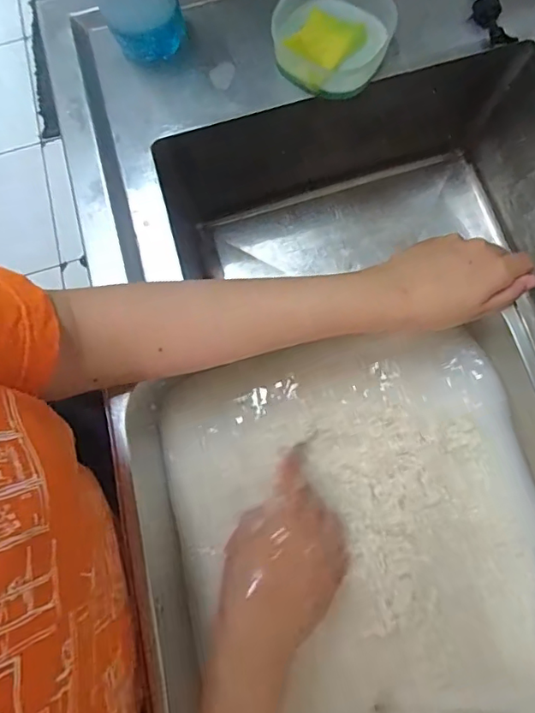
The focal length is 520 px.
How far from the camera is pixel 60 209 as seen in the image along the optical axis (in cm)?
151.3

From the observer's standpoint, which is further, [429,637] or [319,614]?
[429,637]

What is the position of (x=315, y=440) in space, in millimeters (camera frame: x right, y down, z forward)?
(42, 64, 472)

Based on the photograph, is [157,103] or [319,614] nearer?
[319,614]

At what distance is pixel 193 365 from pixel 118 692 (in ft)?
0.580

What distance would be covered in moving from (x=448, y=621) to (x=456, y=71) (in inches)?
22.86

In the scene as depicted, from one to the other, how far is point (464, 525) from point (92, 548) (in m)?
0.300

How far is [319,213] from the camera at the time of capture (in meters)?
0.870

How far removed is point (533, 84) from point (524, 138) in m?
0.109

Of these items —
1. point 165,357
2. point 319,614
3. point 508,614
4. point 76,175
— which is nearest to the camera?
point 165,357

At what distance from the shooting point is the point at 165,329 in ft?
1.168

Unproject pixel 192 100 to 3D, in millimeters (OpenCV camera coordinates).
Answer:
(-91, -311, 580)

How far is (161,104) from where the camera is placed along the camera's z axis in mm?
585

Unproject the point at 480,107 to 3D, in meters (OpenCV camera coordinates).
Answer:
(0.315, -0.366, 0.693)

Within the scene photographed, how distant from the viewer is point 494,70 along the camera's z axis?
0.608 m

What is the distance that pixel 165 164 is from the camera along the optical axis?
623 millimetres

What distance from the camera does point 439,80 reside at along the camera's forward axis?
598 millimetres

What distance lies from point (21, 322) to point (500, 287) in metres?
0.326

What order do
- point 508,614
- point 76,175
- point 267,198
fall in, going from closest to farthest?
point 508,614 → point 76,175 → point 267,198

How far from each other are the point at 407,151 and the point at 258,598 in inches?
26.24

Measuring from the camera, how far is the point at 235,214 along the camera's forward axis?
843 millimetres

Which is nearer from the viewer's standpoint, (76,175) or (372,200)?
(76,175)

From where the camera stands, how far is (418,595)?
1.545 ft
